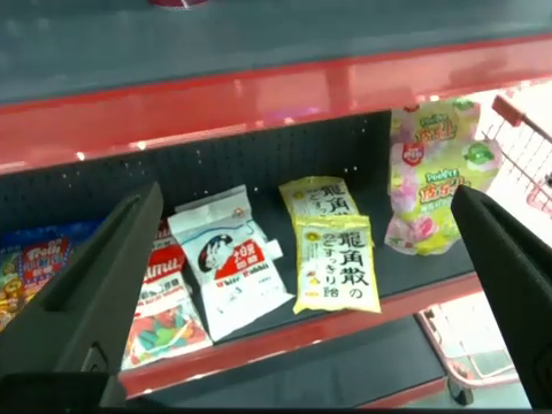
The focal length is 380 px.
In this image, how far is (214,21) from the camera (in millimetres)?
317

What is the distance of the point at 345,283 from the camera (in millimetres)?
584

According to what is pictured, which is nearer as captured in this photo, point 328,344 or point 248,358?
point 248,358

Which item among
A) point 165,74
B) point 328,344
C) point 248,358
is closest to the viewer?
point 165,74

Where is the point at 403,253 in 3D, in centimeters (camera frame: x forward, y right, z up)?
(65.4, 22.1, -8.2)

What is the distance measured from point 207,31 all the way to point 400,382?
867mm

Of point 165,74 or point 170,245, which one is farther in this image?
point 170,245

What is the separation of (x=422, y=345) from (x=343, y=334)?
45.1 cm

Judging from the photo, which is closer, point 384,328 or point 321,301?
point 321,301

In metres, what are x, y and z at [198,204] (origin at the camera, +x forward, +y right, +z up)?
(0.688, -0.140, 0.004)

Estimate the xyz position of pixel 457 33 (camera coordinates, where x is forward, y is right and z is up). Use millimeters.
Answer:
(287, 138, 131)

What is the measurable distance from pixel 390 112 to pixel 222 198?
34.8 cm

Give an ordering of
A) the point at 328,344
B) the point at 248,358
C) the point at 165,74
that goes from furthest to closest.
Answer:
the point at 328,344
the point at 248,358
the point at 165,74

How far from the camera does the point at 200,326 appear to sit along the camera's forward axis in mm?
548

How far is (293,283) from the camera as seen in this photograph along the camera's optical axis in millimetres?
604

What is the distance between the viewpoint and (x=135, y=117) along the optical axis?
0.818 feet

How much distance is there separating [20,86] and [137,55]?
76mm

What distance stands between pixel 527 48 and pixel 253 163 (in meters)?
0.473

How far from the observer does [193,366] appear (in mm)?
537

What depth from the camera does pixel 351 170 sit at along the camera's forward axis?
2.582 ft

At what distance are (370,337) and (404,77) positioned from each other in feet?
2.615

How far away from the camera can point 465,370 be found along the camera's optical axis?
89.3 cm

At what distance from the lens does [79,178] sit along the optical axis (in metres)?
0.619
